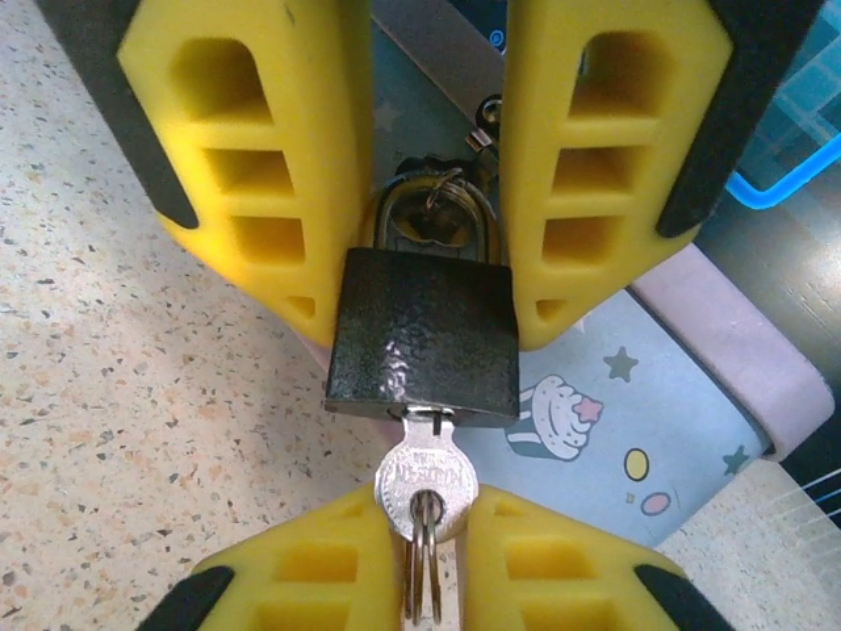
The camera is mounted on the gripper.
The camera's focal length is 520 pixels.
Picture a shutter sliding up over the image from the bottom. Which gets covered first: the padlock or the key at (423,480)?
Answer: the key
Rejecting the object shown lower in the frame, which of the key at (423,480) or the padlock would be chosen?
Answer: the padlock
